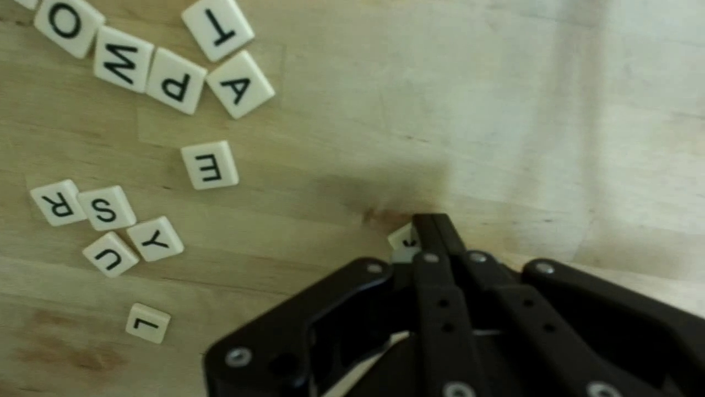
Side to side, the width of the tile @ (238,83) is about 19 millimetres.
